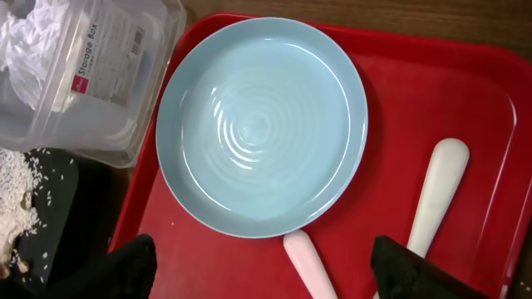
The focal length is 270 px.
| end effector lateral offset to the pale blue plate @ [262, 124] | 2 millimetres left |
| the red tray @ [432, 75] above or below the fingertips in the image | above |
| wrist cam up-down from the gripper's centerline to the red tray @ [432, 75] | 38 millimetres up |
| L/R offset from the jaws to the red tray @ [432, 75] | 129 millimetres right |
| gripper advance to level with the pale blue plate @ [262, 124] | 156 millimetres |
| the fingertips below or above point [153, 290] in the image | above |
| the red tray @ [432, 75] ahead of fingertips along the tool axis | 139 millimetres |
